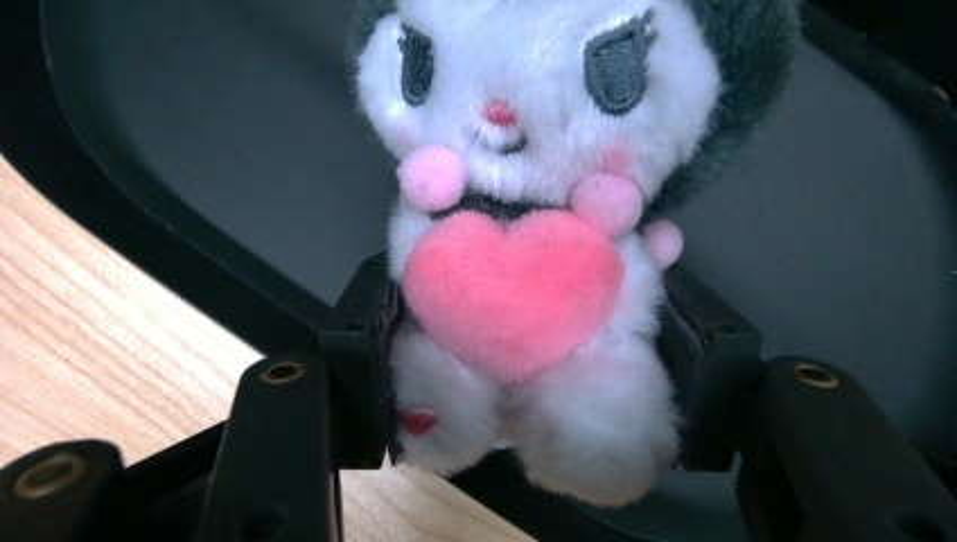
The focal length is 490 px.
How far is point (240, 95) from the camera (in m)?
0.14
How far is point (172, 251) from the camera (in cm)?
13.7
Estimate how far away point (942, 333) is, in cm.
13.4
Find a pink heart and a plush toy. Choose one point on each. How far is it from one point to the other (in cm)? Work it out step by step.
Pink heart: at (513, 285), depth ≈ 6.3 cm
Plush toy: at (556, 107), depth ≈ 5.9 cm
Offset in the image plane ≈ 2.2 cm
Depth offset = 6.3 - 5.9 = 0.4 cm
Total distance = √(offset in the image plane² + depth offset²) = √(2.2² + 0.4²) = 2.2 cm
